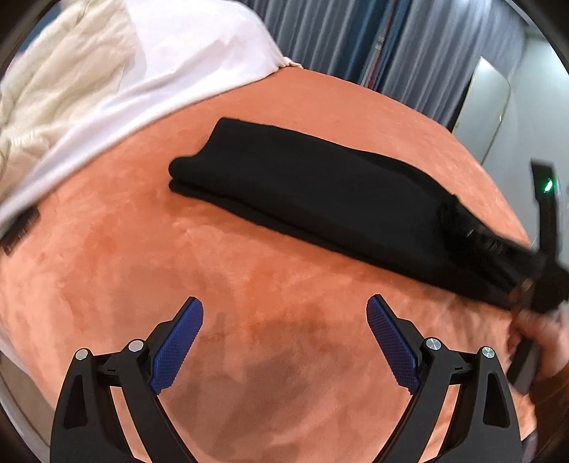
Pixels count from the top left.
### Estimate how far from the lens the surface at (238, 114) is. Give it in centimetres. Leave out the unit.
38.9

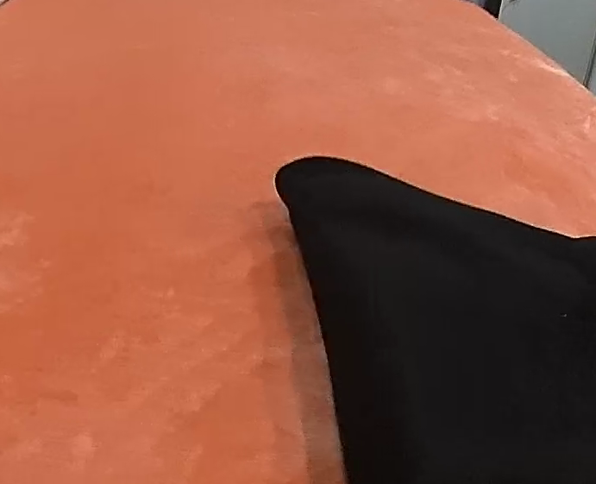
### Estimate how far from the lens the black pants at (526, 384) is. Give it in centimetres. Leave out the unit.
20.5

